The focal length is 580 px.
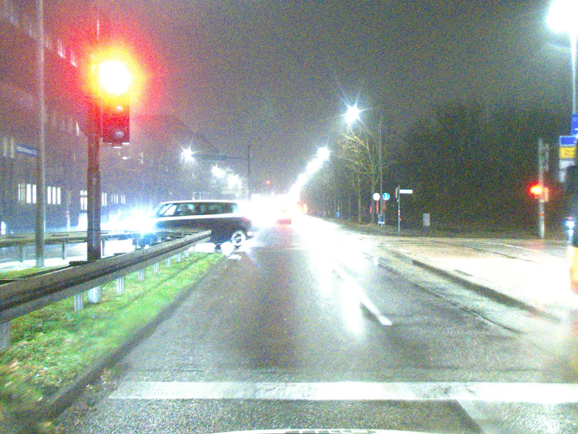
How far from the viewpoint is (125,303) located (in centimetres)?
847

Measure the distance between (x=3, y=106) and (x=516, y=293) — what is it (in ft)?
163

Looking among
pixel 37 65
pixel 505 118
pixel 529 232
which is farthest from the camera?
pixel 505 118

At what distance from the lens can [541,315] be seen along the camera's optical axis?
8945 mm

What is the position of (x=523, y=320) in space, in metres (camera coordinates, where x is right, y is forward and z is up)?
(3.44, 8.50, -1.45)

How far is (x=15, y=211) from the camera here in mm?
52465

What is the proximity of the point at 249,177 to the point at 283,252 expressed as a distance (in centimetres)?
2427

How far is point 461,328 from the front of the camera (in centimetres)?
801

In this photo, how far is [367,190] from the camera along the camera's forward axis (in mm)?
53043

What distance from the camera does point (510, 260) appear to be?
1809 cm

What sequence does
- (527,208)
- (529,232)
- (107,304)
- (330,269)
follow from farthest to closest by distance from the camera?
1. (527,208)
2. (529,232)
3. (330,269)
4. (107,304)

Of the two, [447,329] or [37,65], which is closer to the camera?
[447,329]

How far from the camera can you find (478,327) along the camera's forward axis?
8.07 metres

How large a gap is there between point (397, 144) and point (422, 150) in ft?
71.9

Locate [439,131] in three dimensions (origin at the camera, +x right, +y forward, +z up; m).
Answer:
(17.96, 69.30, 9.73)

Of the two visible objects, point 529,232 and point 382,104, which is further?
point 382,104

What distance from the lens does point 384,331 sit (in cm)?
770

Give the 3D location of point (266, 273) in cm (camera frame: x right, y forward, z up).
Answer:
(-58, 1489, -137)

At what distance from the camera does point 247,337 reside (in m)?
7.41

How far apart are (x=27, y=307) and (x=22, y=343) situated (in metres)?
0.94

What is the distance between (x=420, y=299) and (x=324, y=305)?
6.48 feet

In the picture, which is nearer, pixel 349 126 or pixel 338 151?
pixel 349 126

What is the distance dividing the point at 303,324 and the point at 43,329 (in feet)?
11.2
